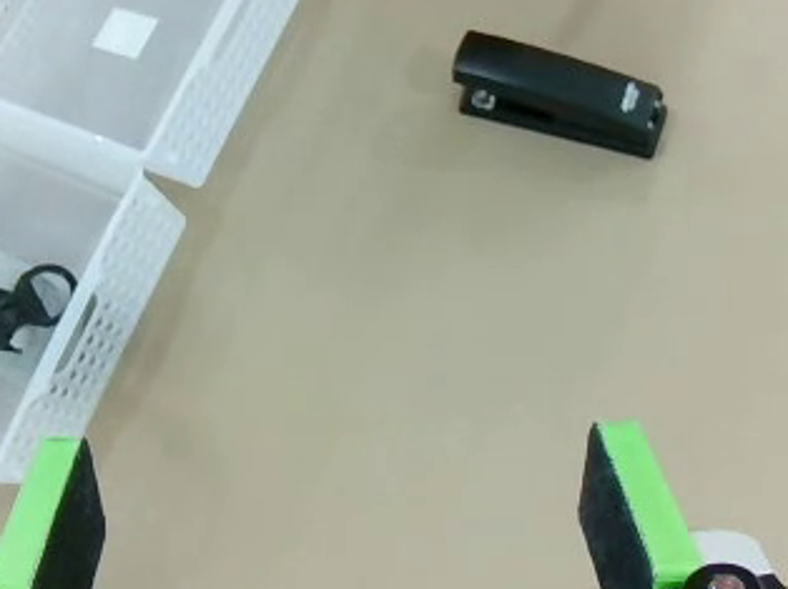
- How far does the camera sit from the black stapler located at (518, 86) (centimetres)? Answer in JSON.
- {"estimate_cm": 47.6}
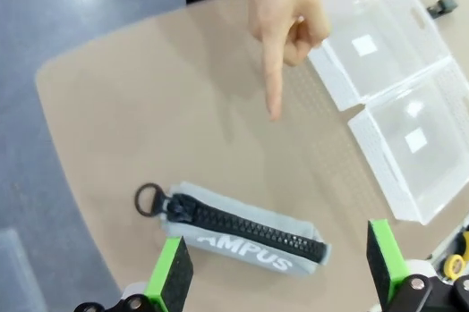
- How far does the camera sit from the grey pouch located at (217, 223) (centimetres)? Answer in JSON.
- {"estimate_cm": 35.0}
